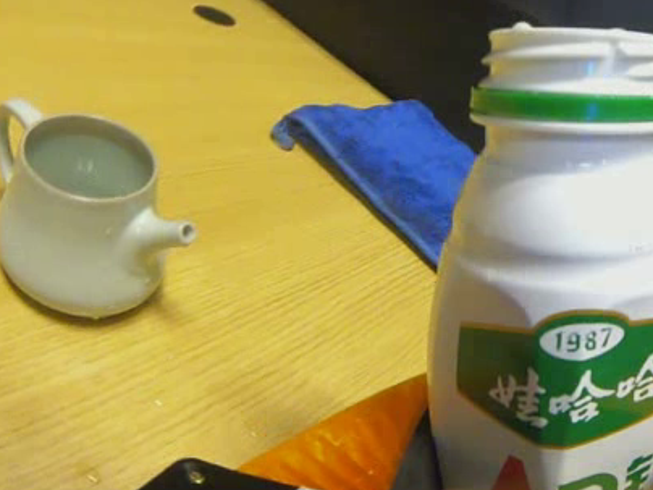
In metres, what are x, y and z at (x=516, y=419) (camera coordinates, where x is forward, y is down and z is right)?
(0.083, 0.036, 0.030)

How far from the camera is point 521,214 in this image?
7.6 cm

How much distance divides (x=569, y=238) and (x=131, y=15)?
579 millimetres

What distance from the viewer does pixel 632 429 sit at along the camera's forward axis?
7.8 cm

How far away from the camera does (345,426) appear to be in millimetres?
118

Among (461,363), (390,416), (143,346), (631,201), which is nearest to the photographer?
(631,201)

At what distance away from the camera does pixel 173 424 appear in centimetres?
20.4

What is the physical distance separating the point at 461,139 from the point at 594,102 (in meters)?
0.466

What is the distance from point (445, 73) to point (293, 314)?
347mm

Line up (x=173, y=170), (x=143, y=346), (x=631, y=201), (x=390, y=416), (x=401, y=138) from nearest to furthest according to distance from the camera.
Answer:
(x=631, y=201), (x=390, y=416), (x=143, y=346), (x=173, y=170), (x=401, y=138)

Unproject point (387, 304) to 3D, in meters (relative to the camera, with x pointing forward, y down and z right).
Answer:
(0.323, 0.042, 0.036)

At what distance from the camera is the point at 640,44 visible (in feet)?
0.208

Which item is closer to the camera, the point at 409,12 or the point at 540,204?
the point at 540,204

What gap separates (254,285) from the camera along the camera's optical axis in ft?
0.968

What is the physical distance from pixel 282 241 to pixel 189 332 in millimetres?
110

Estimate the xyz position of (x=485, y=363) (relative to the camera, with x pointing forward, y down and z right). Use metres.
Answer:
(0.084, 0.023, 0.025)

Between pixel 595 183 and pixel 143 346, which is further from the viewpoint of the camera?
pixel 143 346

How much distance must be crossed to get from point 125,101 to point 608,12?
16.91 inches

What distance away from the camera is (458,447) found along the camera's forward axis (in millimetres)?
101

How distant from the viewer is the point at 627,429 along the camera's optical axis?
78mm

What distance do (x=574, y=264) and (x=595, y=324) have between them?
11 millimetres

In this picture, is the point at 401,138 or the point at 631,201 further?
the point at 401,138

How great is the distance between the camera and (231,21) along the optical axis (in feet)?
1.982
